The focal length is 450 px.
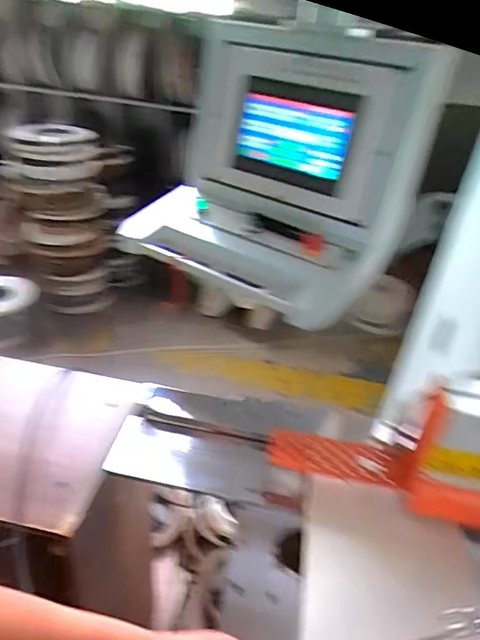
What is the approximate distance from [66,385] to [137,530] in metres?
0.671

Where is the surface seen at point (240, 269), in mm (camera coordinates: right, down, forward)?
(1, -108, 957)

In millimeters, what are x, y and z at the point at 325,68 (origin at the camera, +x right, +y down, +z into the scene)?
(175, -513, 913)

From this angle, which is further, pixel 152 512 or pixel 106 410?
pixel 152 512

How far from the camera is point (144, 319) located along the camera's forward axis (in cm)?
272.6

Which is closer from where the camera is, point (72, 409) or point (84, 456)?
point (84, 456)

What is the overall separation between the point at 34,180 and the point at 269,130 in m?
1.809

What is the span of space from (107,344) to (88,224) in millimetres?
664

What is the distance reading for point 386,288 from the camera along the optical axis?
2.802m

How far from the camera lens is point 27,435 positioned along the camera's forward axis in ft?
2.713

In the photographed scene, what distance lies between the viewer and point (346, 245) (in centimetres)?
91.3

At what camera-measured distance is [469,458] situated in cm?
65.1

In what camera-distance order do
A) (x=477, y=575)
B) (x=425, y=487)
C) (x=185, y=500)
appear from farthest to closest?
(x=185, y=500), (x=477, y=575), (x=425, y=487)

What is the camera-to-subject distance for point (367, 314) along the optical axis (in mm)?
2697

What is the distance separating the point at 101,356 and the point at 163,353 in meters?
0.354

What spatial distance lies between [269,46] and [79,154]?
5.582ft

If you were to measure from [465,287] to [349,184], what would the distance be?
1.519 ft

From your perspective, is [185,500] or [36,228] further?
[36,228]

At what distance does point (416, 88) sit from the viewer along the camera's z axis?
79.0cm

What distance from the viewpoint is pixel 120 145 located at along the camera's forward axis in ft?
8.019

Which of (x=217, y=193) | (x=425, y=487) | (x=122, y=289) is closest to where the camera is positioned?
(x=425, y=487)

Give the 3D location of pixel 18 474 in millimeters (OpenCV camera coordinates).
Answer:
(-374, 260, 757)

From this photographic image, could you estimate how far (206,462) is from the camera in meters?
0.792
